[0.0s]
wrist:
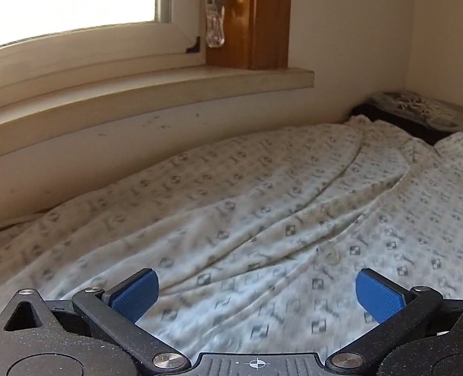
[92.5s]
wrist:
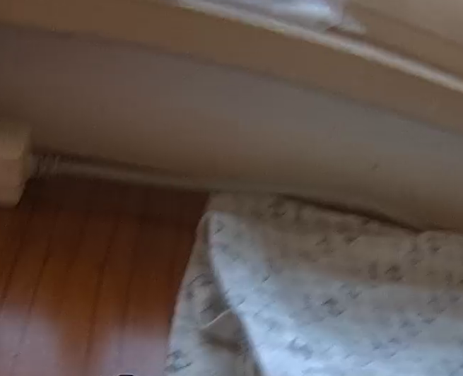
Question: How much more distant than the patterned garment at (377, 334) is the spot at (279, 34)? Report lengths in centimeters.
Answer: 4.1 centimetres

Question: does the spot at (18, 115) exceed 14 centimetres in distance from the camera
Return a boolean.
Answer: True

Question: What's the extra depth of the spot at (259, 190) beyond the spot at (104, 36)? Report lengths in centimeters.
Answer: 7.6 centimetres

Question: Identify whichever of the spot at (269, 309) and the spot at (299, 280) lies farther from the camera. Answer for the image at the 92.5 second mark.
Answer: The spot at (299, 280)

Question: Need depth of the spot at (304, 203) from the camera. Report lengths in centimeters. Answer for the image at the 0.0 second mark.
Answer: 28.6 centimetres

